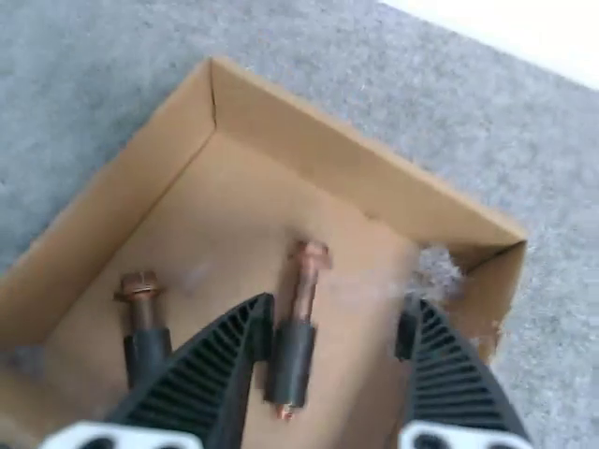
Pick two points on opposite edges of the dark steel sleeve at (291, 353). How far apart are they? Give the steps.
Actual size ≈ 3.3 cm
Edges: (284, 403), (297, 320)
Size in the image = √((297 − 284)² + (403 − 320)²) = 84 px
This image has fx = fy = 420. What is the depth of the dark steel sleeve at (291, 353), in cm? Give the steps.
Depth = focal length × actual size ÷ size in the image = 420 × 3.3 ÷ 84 = 16.5 cm
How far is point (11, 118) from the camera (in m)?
0.21
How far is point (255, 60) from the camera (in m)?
0.24
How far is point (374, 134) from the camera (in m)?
0.23
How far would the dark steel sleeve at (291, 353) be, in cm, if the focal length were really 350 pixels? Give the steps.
Depth = focal length × actual size ÷ size in the image = 350 × 3.3 ÷ 84 = 13.8 cm
